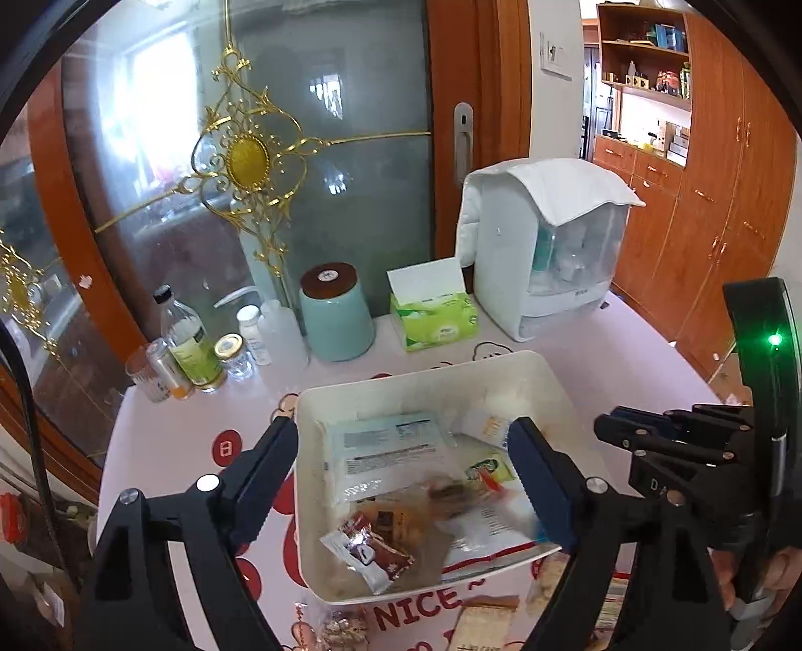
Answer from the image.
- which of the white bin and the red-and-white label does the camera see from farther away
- Seen from the camera, of the white bin and the red-and-white label the further one is the white bin.
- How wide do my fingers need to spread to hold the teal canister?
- The width of the teal canister is 9.9 cm.
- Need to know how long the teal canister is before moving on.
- The longest visible dimension of the teal canister is 16.1 cm.
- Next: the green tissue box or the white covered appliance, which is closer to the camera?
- Comparing the green tissue box and the white covered appliance, the smaller distance from the camera belongs to the white covered appliance.
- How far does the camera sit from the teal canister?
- In camera coordinates, the teal canister has a depth of 43.8 cm.
